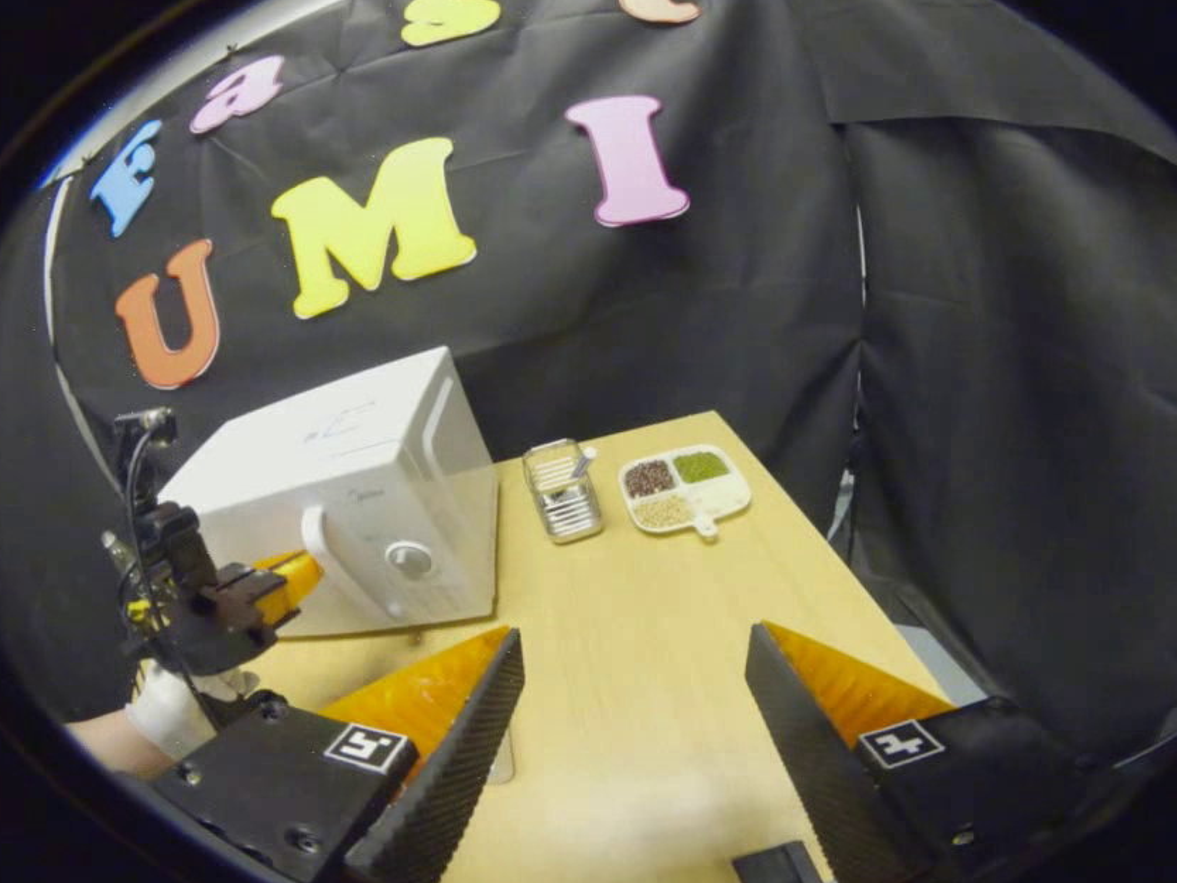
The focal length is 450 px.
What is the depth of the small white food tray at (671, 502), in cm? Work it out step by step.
Real span: about 16.6 cm
Edges: (628, 511), (745, 479)
Span in pixels = sqrt((745 - 628)^2 + (511 - 479)^2) = 121 px
Depth = focal length * real span / span in pixels = 450 * 16.6 / 121 = 61.7 cm
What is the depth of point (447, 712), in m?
0.087
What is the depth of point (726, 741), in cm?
30.0
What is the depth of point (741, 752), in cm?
28.7
